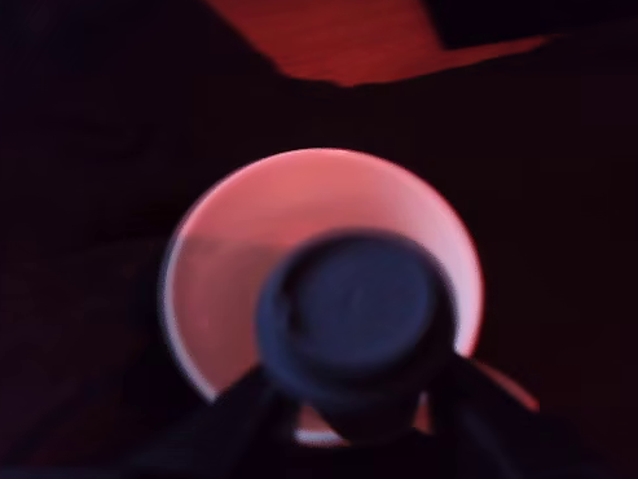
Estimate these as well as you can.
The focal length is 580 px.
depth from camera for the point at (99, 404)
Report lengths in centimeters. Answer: 18.9 cm
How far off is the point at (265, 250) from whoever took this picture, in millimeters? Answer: 184 mm
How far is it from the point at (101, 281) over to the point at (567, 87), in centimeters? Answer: 21.7 cm
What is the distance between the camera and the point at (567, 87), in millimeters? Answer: 266 mm
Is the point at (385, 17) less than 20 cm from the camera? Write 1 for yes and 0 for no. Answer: 0
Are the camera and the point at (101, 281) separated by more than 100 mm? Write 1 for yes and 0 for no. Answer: 1
